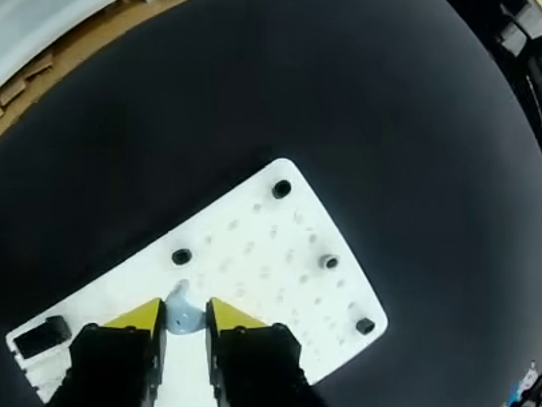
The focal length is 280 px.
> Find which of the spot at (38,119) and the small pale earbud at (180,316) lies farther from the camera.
spot at (38,119)
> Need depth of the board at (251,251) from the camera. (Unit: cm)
19.1
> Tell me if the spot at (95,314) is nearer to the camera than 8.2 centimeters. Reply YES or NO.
NO
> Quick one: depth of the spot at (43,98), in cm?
18.8
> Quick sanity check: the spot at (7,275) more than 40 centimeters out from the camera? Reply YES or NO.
NO
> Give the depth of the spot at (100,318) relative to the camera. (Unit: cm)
16.9
